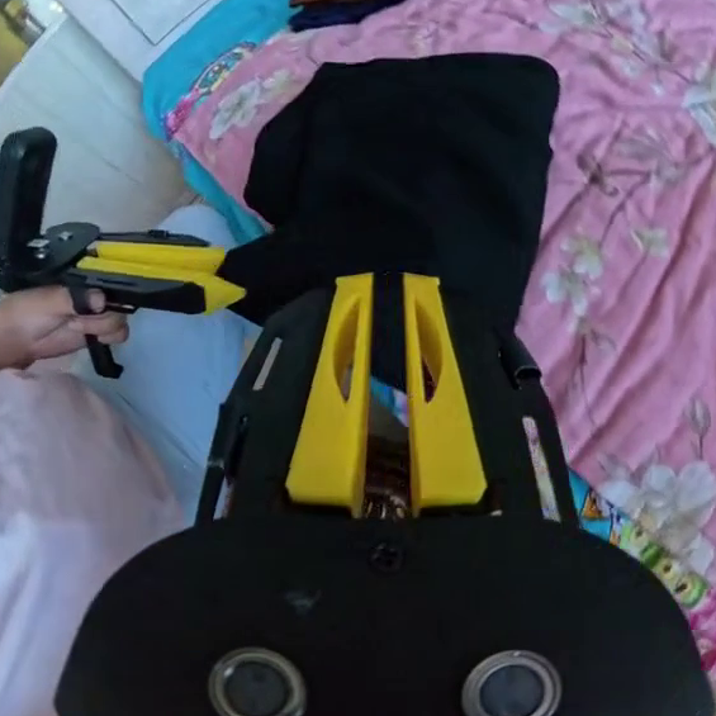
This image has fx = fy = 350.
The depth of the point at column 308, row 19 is 18.5 inches.
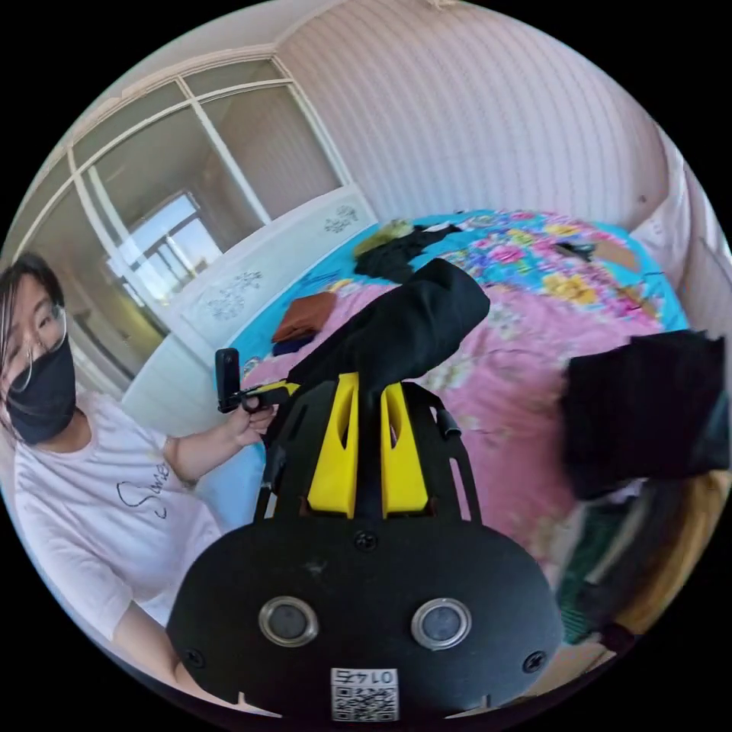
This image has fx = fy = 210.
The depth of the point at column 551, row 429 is 14.1 inches.
